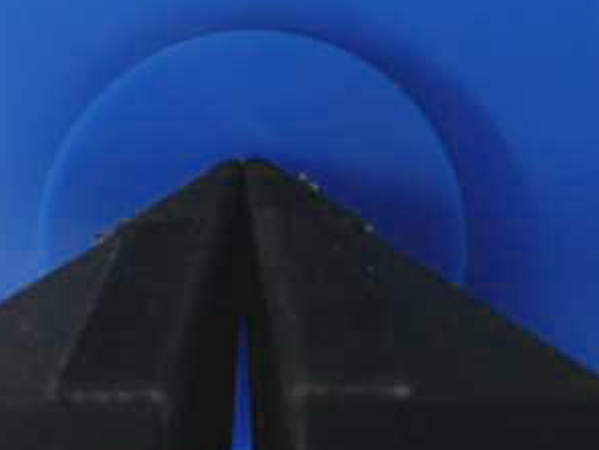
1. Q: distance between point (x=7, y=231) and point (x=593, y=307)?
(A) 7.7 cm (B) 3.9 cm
(A) 7.7 cm
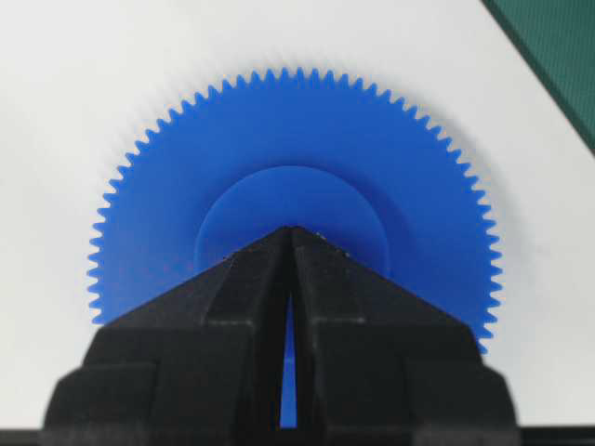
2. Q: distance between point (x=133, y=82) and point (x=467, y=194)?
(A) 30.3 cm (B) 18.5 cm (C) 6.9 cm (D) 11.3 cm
(D) 11.3 cm
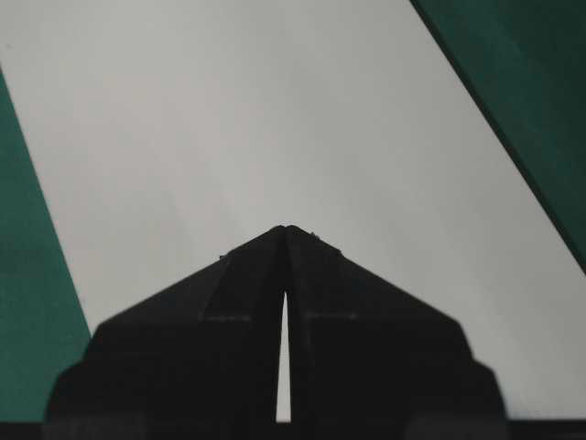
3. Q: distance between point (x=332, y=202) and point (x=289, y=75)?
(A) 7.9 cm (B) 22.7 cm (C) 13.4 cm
(A) 7.9 cm
